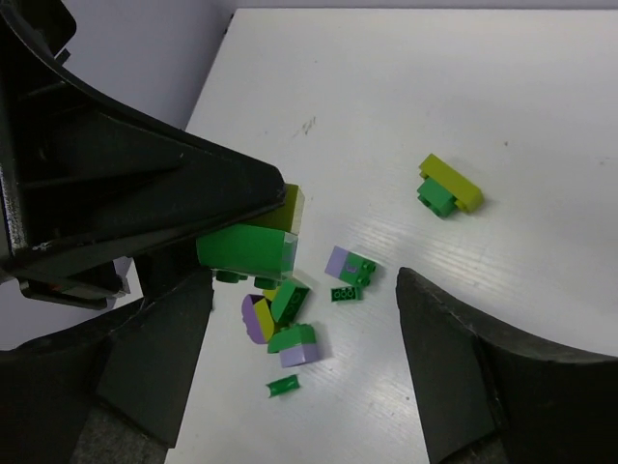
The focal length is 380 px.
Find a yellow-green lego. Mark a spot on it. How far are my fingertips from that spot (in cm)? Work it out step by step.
Where the fingertips would meet: at (303, 277), depth ~ 14.9 cm
Yellow-green lego: at (468, 195), depth ~ 35.3 cm
Forward = object depth - fingertip depth = 35.3 - 14.9 = 20.4 cm
Right of the fingertips ~ 14.8 cm
Down from the fingertips ~ -5.0 cm
Straight-line distance = sqrt(forward**2 + right**2 + down**2) = sqrt(20.4**2 + 14.8**2 + (-5.0)**2) = 25.7 cm
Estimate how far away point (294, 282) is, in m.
0.44
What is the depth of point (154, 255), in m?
0.18
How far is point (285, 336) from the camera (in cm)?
42.1
